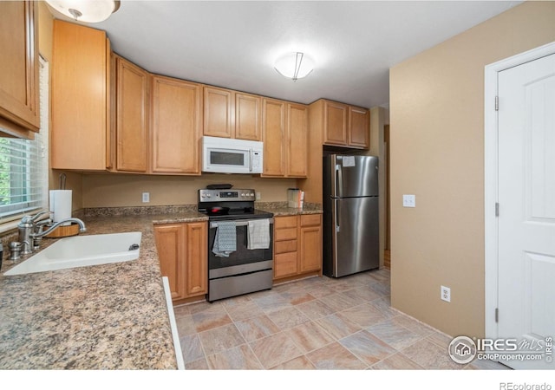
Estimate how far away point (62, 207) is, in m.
1.63
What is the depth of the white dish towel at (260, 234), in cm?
277.5
